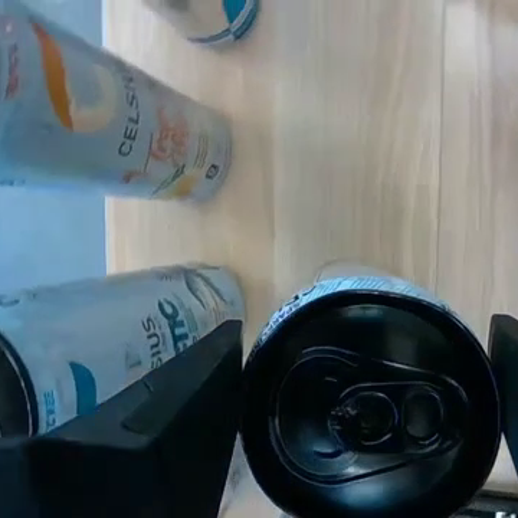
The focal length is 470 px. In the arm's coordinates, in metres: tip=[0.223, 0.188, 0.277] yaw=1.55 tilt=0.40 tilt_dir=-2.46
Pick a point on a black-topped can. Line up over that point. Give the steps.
Black-topped can: at (369, 429)
Spot straight below the gripper: (359, 344)
Error right in the image ~ 0.005 m
Error up in the image ~ -0.013 m
Image right, in the arm's axes = (cos(yaw), sin(yaw)) = (cos(1.55), sin(1.55)) = (0.021, 1.000)
Image up, in the arm's axes = (-sin(yaw), cos(yaw)) = (-1.000, 0.021)
Move = error right * image right + error up * image up = 0.005 * (0.021, 1.000) + (-0.013) * (-1.000, 0.021) = (0.013, 0.005) m
Target = tip + move = (0.223, 0.188) + (0.013, 0.005) = (0.236, 0.193) m
Length of the move = sqrt(0.013**2 + 0.005**2) = 0.014 m
Lined up before the move (within 0.02 m)? 0.014 < 0.02, so yes
